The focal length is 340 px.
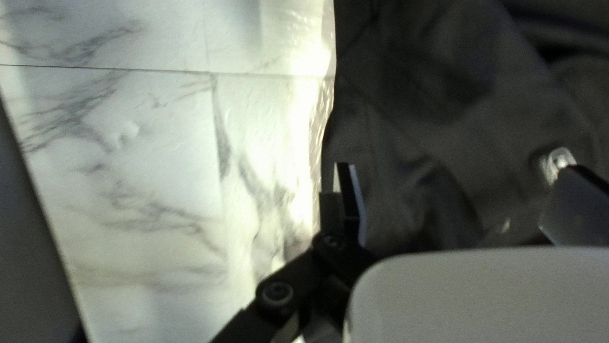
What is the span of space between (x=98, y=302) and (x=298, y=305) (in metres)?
0.328

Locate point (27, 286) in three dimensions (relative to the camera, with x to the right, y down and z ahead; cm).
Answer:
(-25.4, 9.7, 31.2)

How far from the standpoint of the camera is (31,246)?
309mm

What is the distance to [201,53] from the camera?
0.220 m

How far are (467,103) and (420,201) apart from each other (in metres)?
0.074

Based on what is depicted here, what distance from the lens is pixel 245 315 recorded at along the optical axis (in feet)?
0.293

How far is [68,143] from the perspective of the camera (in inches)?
10.16

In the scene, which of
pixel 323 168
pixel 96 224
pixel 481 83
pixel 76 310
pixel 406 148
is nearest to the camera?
pixel 481 83

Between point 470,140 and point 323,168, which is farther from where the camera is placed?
point 323,168

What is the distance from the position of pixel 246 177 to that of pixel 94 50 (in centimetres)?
13.0

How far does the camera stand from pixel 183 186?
0.266 metres

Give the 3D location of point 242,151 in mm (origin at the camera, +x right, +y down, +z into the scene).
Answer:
(-46, -21, 247)

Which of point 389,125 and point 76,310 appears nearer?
point 389,125

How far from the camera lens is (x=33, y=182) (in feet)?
0.909

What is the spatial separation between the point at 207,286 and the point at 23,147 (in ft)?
0.601

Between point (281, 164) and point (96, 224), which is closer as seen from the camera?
point (281, 164)

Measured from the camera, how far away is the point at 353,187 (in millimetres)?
124

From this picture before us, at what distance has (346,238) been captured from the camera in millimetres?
104

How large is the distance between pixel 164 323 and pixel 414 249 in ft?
0.830

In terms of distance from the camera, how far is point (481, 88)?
0.666 ft

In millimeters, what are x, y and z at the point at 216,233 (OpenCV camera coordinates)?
(-74, 44, 283)

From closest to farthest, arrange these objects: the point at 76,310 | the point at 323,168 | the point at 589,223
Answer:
the point at 589,223 → the point at 323,168 → the point at 76,310

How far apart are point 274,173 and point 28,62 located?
0.183 m
